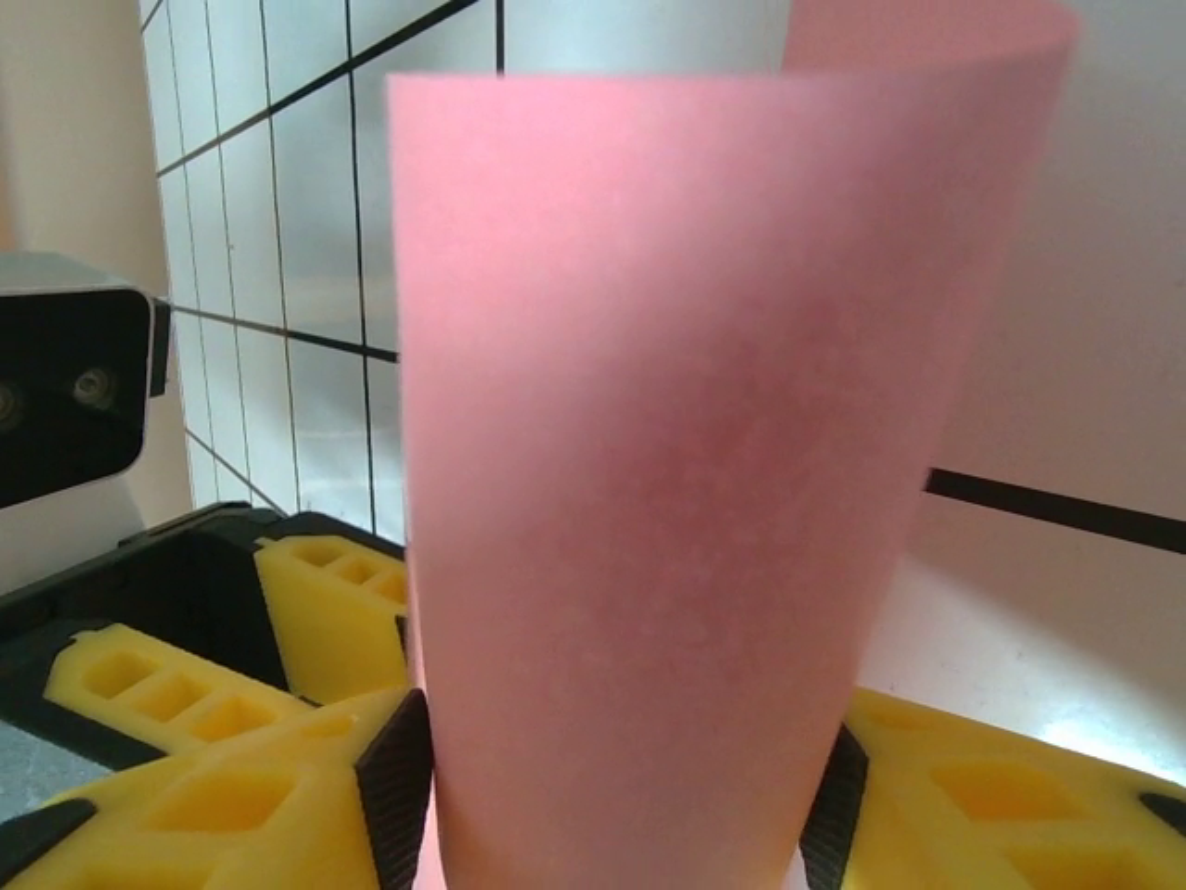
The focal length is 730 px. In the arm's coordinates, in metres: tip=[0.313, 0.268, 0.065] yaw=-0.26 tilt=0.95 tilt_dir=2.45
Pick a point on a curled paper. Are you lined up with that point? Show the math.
Curled paper: at (686, 464)
Spot straight below the gripper: (608, 723)
Offset right in the picture ≈ 0.034 m
Offset up in the picture ≈ 0.038 m
Picture right, in the arm's axes = (cos(yaw), sin(yaw)) = (cos(-0.26), sin(-0.26)) = (0.966, -0.257)
Picture up, in the arm's axes = (-sin(yaw), cos(yaw)) = (0.257, 0.966)
Move = offset right × picture right + offset up × picture up = 0.034 × (0.966, -0.257) + 0.038 × (0.257, 0.966) = (0.043, 0.028) m
New position = tip + move = (0.313, 0.268) + (0.043, 0.028) = (0.356, 0.296) m
Distance to move = √(0.043² + 0.028²) = 0.051 m
Lined up (within 0.02 m)? 0.051 ≥ 0.02, so no
